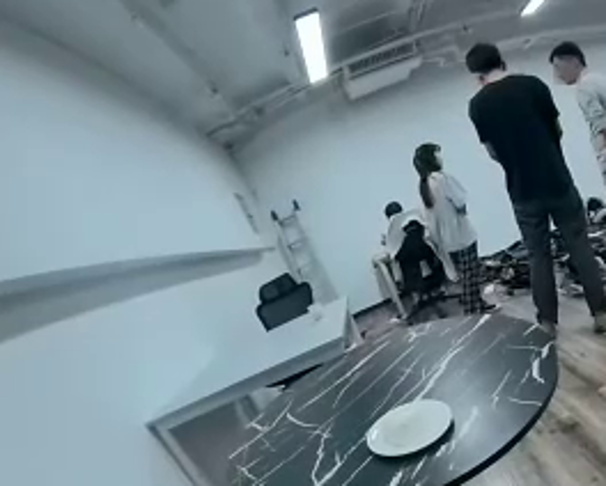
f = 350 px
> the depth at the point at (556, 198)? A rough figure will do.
I'd estimate 178 cm.
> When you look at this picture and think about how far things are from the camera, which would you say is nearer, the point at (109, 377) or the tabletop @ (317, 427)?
The tabletop @ (317, 427), by the look of it.
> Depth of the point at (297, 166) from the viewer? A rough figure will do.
Its depth is about 525 cm.
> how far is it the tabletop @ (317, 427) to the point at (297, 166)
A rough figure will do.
~482 cm
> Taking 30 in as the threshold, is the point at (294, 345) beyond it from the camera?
Yes
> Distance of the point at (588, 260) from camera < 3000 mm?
Yes
